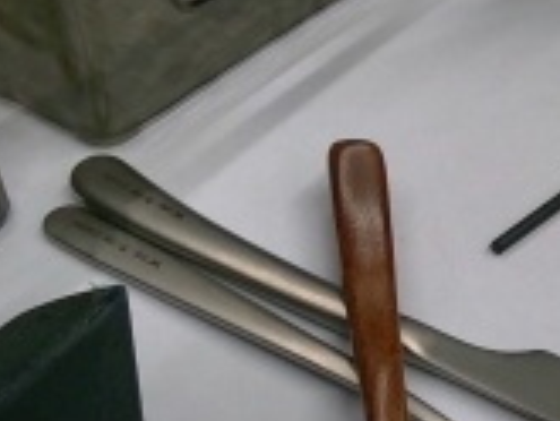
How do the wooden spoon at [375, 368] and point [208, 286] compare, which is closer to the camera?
the wooden spoon at [375, 368]
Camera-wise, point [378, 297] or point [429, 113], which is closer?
point [378, 297]
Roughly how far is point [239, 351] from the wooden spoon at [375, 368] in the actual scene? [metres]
0.037 meters
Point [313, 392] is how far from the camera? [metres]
0.174 meters
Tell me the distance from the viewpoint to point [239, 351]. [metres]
0.184 meters
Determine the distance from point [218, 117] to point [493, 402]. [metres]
0.134 meters
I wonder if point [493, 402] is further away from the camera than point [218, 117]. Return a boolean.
false
